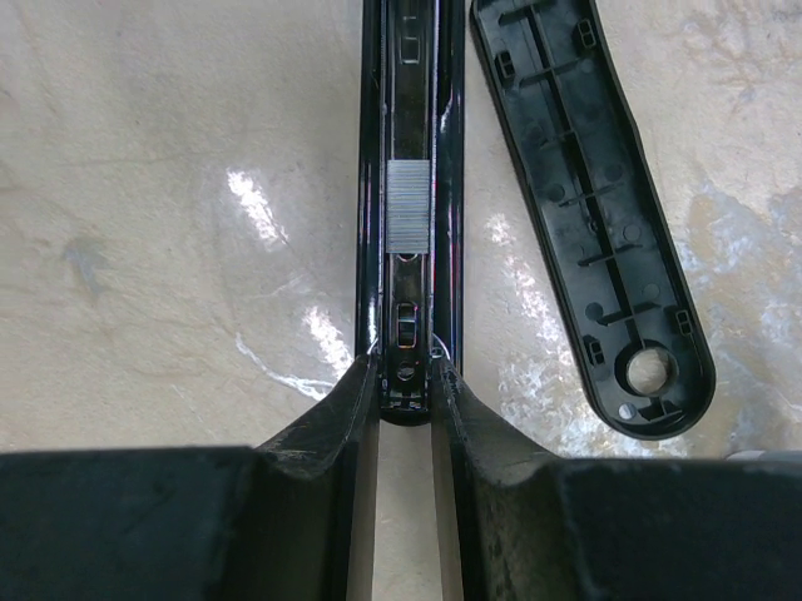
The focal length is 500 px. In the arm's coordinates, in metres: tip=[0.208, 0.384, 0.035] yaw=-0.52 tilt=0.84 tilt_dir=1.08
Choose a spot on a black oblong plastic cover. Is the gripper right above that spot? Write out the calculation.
Black oblong plastic cover: pixel (560, 103)
Going straight down, the gripper lands at: (406, 367)
Gap right in the picture ≈ 0.050 m
Gap up in the picture ≈ 0.083 m
Picture right, in the arm's axes = (cos(yaw), sin(yaw)) = (cos(-0.52), sin(-0.52)) = (0.868, -0.497)
Picture up, in the arm's axes = (-sin(yaw), cos(yaw)) = (0.497, 0.868)
Move = gap right * picture right + gap up * picture up = 0.050 * (0.868, -0.497) + 0.083 * (0.497, 0.868) = (0.085, 0.047) m
New position = tip + move = (0.208, 0.384) + (0.085, 0.047) = (0.293, 0.431) m
Length of the move = sqrt(0.085^2 + 0.047^2) = 0.097 m
Lined up (within 0.02 m)? 0.097 >= 0.02, so no
